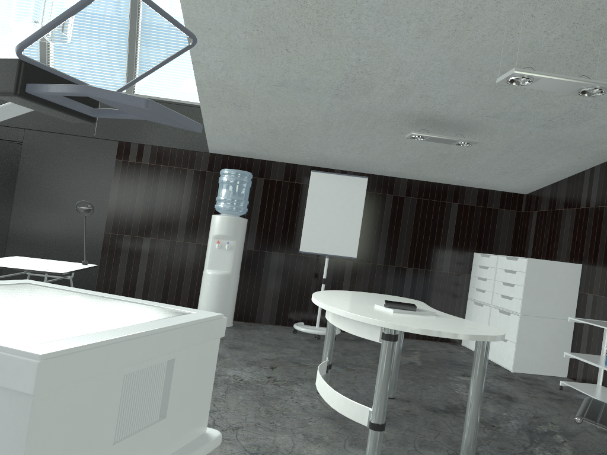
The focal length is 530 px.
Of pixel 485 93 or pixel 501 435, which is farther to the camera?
pixel 485 93

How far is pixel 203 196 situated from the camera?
631cm

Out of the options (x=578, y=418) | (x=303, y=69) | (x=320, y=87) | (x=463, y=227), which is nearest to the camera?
(x=578, y=418)

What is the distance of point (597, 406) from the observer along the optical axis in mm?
2759

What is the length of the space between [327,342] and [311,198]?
8.34 feet

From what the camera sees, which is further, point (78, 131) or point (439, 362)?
point (78, 131)

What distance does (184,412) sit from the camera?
1034mm

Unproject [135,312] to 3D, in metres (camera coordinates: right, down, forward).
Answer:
(-0.33, 0.17, 1.04)

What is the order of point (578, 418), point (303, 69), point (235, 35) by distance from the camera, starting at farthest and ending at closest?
point (303, 69) > point (235, 35) > point (578, 418)

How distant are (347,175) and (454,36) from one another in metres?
2.82

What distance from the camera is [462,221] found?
6.62 meters

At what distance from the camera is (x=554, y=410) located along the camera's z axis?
4108mm

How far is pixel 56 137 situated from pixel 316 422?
4.77 meters

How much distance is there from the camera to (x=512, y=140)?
16.2 ft

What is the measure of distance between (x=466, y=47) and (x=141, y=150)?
4.10 meters

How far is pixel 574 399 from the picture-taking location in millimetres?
4529

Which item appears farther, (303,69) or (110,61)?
(303,69)

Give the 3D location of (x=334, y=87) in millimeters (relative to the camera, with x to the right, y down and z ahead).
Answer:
(246, -1131, 4243)

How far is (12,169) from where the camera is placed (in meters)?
6.16

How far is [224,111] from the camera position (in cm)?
498

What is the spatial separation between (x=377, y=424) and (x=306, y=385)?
137 centimetres

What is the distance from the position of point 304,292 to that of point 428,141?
239 cm

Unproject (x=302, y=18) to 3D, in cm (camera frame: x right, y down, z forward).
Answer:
(-1, -133, 334)
